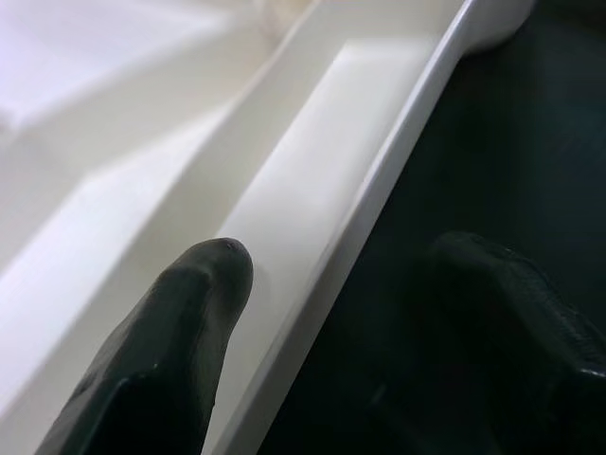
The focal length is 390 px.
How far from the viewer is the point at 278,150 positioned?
15.0 centimetres

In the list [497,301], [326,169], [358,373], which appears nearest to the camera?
[497,301]

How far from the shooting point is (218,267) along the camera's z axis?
0.079 meters

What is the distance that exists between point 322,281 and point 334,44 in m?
0.118

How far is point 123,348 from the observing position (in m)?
0.058

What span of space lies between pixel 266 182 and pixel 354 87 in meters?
0.054

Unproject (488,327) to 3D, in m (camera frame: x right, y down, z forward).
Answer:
(0.033, 0.019, 0.071)

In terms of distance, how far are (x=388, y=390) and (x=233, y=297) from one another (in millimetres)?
44

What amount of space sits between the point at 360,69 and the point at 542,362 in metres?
0.133

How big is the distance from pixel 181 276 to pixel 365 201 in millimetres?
51

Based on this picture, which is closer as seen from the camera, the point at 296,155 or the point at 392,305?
the point at 392,305

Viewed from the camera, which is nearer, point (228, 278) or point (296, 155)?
point (228, 278)

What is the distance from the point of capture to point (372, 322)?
0.102 meters

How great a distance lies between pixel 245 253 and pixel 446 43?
8.7 centimetres

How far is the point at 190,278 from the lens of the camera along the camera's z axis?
0.072 m

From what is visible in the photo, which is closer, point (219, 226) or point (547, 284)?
point (547, 284)

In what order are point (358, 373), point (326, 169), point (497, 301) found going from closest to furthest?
point (497, 301)
point (358, 373)
point (326, 169)

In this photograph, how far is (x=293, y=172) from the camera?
14.3 cm

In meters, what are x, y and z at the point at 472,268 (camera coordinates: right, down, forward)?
(0.034, 0.009, 0.078)

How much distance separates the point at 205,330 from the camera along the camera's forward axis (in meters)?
0.065

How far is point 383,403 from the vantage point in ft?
0.298

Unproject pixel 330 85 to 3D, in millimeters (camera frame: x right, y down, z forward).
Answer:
(10, -59, 160)

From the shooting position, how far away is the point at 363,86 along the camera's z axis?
154mm
